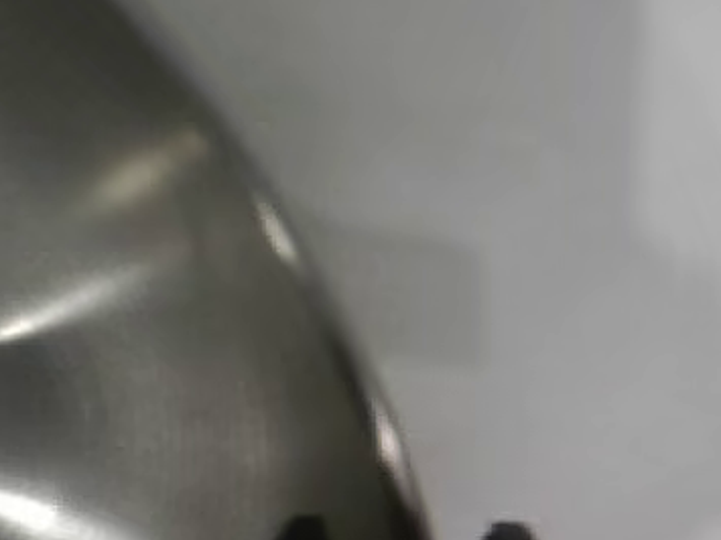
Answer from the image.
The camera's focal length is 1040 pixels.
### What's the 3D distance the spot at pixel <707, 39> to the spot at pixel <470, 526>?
~8.3 cm

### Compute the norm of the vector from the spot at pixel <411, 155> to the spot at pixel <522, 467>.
~5.2 cm

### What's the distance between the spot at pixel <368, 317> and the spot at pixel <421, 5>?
~4.7 cm

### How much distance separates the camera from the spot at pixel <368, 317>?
~16.3 cm

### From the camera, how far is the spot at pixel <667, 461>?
~16.1 cm

